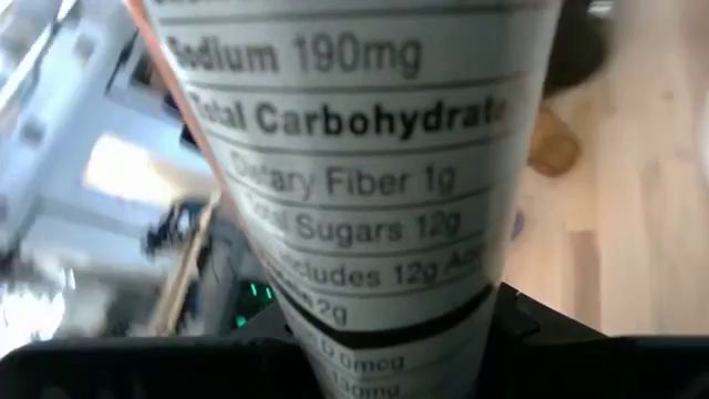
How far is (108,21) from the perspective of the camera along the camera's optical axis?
316.3 centimetres

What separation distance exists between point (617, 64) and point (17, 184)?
4104mm

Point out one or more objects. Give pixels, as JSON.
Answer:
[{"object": "orange-white cereal box", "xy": [366, 188]}]

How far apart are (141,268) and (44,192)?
1020mm

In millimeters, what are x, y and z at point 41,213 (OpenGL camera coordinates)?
(-2746, -89, -3075)

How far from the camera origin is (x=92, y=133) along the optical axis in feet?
10.375

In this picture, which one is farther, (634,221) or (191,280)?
(191,280)

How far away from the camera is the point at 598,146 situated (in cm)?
45.1

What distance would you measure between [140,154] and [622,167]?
3416 millimetres

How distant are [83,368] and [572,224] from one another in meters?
0.506

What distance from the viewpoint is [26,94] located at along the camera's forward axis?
117.46 inches

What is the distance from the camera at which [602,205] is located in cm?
42.4

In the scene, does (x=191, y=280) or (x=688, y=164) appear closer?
(x=688, y=164)

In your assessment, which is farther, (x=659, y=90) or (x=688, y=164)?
(x=659, y=90)

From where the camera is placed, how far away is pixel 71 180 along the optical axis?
10.273ft

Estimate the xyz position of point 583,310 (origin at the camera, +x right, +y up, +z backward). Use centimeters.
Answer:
(25.5, -12.2, -40.2)

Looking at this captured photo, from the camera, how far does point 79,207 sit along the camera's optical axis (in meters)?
3.161

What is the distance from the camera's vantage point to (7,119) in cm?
294.3
